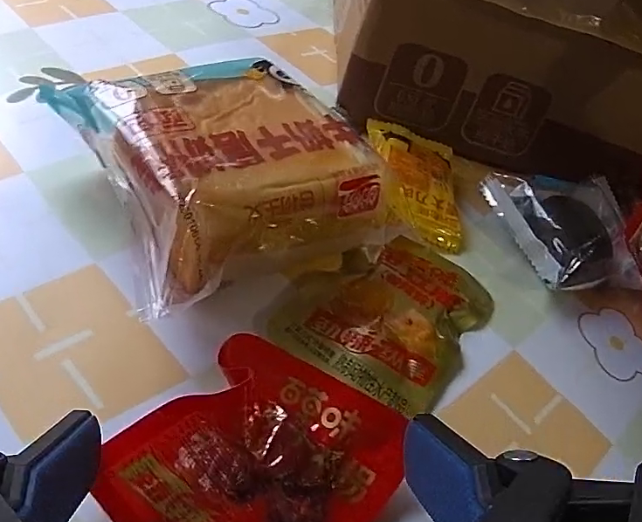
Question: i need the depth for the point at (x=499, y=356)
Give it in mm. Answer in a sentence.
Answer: That's 235 mm.

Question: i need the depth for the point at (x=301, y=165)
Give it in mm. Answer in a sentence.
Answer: That's 211 mm.

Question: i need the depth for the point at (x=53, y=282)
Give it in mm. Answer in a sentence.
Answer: That's 201 mm.

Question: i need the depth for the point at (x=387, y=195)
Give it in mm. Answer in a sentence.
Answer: That's 230 mm.

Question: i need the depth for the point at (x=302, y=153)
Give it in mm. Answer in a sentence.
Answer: That's 215 mm.

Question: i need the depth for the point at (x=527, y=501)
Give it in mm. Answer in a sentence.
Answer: That's 87 mm.

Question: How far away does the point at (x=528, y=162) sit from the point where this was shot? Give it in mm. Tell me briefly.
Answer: Looks like 316 mm.

